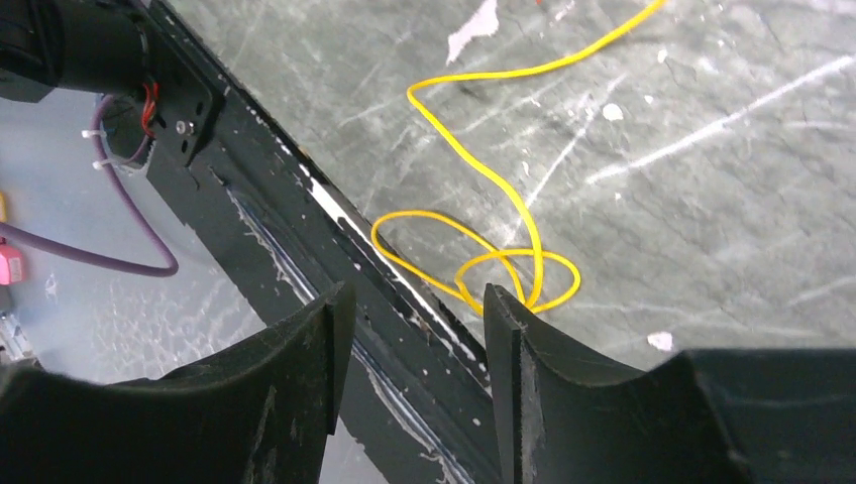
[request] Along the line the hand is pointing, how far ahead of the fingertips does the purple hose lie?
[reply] The approach depth from the fingertips to the purple hose is about 69mm.
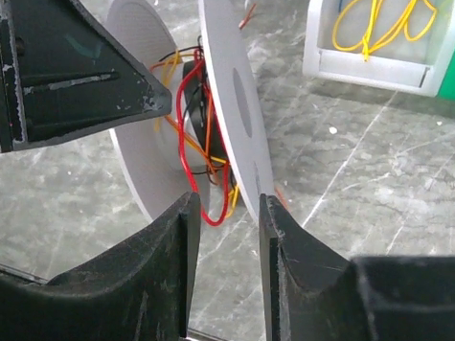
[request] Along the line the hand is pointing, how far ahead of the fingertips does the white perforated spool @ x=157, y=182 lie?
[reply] The approach depth from the fingertips to the white perforated spool @ x=157, y=182 is about 80mm.
